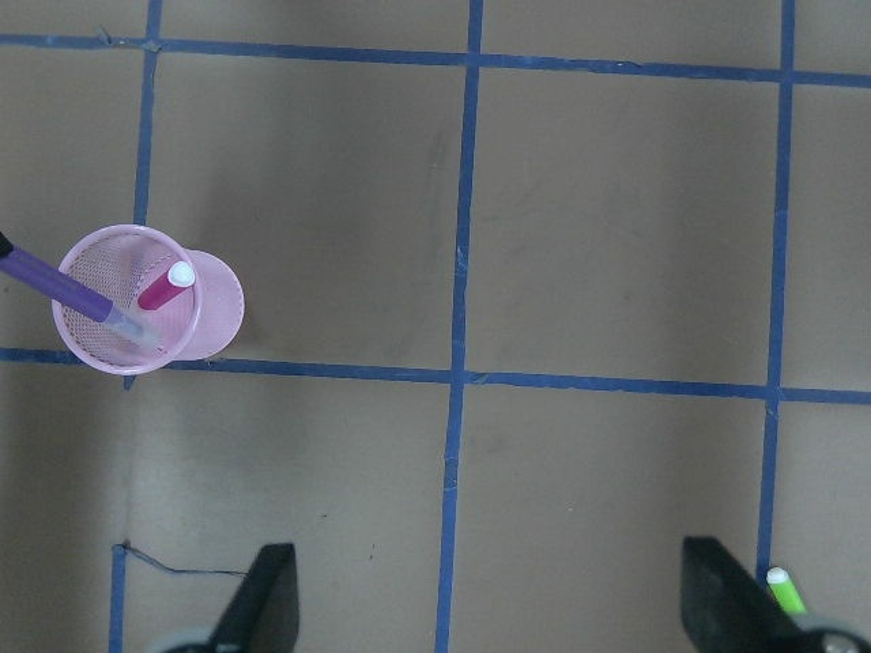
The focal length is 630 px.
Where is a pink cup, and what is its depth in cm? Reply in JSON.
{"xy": [119, 259], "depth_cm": 42.2}
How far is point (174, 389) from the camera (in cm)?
47.9
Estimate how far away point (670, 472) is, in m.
0.478
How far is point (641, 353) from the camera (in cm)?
47.9
